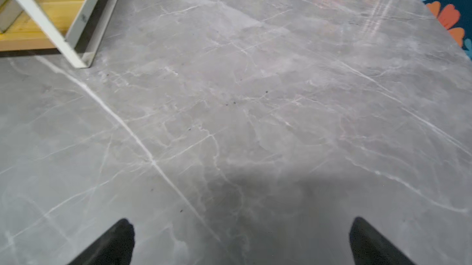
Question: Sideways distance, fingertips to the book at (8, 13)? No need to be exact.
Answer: Left 212 millimetres

